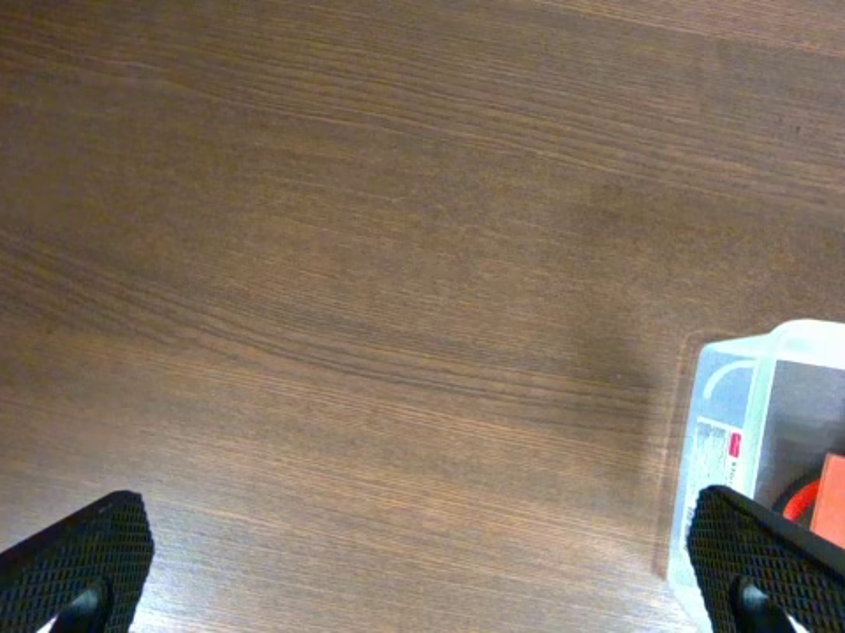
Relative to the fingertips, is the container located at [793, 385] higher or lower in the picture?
higher

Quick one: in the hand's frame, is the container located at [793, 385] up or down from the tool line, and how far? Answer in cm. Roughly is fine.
13 down

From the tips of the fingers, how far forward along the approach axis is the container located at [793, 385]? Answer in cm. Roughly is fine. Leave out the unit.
24

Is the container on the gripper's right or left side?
right

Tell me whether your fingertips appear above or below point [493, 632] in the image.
above

